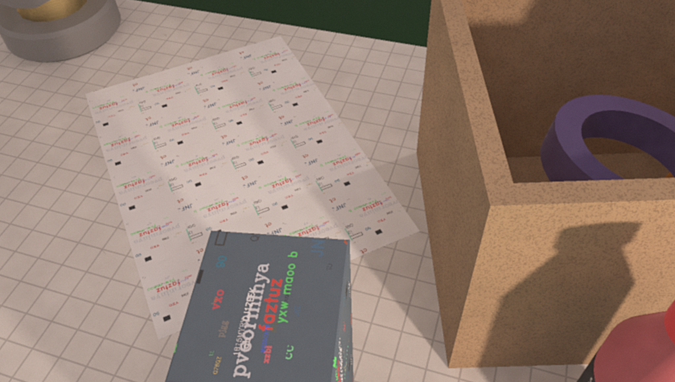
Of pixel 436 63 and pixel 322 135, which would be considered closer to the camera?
pixel 436 63

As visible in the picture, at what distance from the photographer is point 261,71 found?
1.980 ft

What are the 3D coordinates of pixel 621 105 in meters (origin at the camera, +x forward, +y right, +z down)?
(0.400, 0.192, -0.058)

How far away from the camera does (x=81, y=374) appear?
39.6 centimetres

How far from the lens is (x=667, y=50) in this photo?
0.427m

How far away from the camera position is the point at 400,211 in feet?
1.568

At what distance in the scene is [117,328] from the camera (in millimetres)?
418

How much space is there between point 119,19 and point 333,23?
367 mm

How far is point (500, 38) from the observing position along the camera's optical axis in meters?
0.417

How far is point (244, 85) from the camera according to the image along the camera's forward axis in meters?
0.589

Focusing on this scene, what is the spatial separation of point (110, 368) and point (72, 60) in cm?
36.8

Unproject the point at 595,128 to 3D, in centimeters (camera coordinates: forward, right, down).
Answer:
(40.4, 17.7, -4.3)

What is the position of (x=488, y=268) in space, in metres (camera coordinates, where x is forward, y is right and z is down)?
(0.300, 0.077, 0.039)

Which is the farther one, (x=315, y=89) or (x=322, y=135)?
(x=315, y=89)

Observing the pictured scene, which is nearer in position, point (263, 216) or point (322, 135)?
point (263, 216)

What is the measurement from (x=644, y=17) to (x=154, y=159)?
40.4 cm

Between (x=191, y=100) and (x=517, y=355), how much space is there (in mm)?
378

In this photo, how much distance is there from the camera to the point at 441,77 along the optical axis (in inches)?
14.91

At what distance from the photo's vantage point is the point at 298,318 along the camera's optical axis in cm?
21.8

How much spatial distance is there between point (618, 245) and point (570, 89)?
201 mm

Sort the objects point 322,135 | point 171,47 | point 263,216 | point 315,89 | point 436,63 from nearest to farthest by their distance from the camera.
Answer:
point 436,63 < point 263,216 < point 322,135 < point 315,89 < point 171,47

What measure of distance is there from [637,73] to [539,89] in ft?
0.235

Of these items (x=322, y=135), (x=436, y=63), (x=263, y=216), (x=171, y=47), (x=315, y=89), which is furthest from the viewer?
(x=171, y=47)
